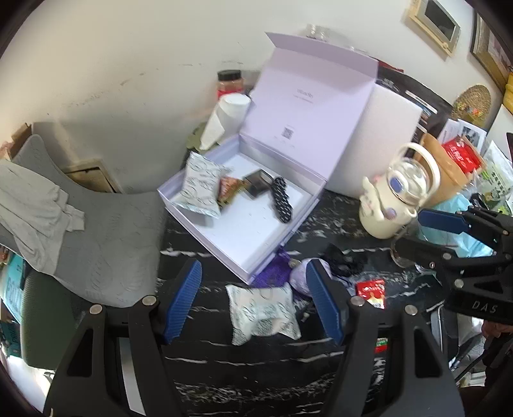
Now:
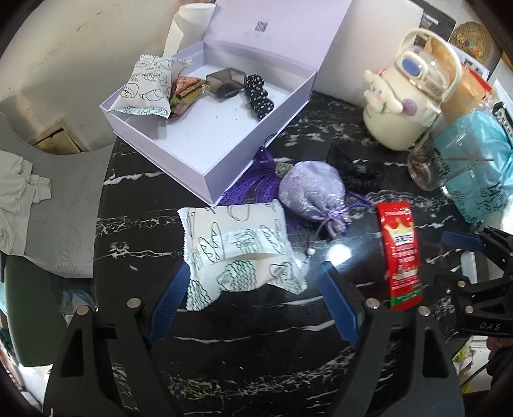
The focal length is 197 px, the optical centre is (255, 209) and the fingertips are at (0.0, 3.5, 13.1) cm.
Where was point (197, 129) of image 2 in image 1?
[235, 223]
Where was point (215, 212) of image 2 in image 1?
[252, 292]
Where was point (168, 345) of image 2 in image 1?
[209, 365]
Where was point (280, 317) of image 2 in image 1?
[283, 352]
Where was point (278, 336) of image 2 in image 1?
[281, 364]
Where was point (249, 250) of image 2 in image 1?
[271, 316]
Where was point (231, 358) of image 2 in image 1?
[250, 375]
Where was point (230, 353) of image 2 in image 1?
[250, 372]
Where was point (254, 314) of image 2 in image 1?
[268, 349]
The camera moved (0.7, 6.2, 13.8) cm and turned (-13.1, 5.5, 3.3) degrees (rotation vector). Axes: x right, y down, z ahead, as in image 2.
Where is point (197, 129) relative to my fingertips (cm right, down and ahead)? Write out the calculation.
In image 1: (235, 223)
Lens distortion: too large to triangulate
Depth by eye ~ 27.9 cm
Right of the camera ~ -9.0 cm
Down from the camera ~ -12.6 cm
From the fingertips = (right, down, depth) - fingertips = (-9.0, -12.6, 27.9) - (0.0, 3.5, 13.1) = (-9.0, -16.1, 14.8) cm
Would closing now pinch that exact spot? no
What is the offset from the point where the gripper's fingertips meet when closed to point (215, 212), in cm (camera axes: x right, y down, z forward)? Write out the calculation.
In image 1: (252, 292)
Lens distortion: too large to triangulate
Depth by eye ~ 19.2 cm
Right of the camera = (x - centre x) * depth / focal length = (215 - 255) * 19.2 / 197 = -3.9 cm
Down from the camera = (y - centre y) * depth / focal length = (212 - 209) * 19.2 / 197 = 0.3 cm
From the fingertips = (right, down, depth) - fingertips = (-3.9, 0.3, 19.2) - (0.0, 3.5, 13.1) = (-3.9, -3.2, 6.1) cm
Would closing now pinch that exact spot? no
